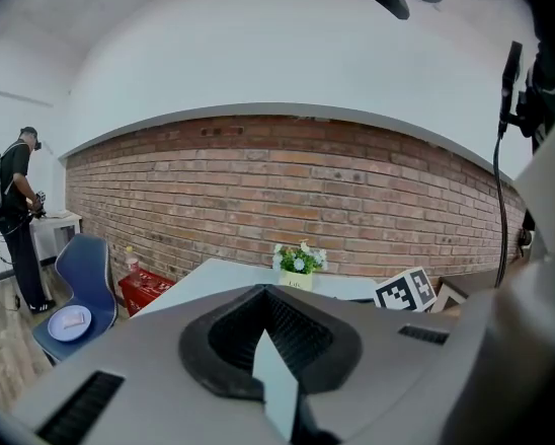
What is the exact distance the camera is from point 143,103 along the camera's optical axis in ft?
1.536

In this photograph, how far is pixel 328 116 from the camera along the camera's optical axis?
1.690 ft

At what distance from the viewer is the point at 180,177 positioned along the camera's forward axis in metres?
0.666

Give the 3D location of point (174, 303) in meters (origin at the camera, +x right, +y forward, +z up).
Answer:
(-0.299, 0.370, -0.250)

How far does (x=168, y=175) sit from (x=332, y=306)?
89.5 cm

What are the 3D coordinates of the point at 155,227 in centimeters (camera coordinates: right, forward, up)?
(-70.2, 72.5, -4.0)

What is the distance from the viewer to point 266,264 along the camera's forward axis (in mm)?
702

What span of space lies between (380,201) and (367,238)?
0.576 feet

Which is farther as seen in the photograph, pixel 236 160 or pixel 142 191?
pixel 142 191

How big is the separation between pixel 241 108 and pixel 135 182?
2.609 feet

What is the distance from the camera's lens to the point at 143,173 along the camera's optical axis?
679mm

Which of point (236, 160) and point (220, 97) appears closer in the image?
point (220, 97)

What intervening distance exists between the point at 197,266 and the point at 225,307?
79.0cm

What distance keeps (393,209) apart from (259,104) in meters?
0.715

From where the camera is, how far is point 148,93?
1.498ft

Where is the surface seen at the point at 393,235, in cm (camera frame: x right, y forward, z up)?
(54.3, 63.8, -6.8)

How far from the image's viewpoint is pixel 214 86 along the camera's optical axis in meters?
0.446

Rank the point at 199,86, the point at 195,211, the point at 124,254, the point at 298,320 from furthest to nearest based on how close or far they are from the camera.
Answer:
the point at 124,254, the point at 195,211, the point at 199,86, the point at 298,320

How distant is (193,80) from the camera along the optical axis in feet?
1.447

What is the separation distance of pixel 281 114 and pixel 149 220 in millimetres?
909

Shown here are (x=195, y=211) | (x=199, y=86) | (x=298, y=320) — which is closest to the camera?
(x=298, y=320)

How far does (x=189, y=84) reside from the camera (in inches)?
17.54

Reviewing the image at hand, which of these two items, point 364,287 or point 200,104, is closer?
point 200,104
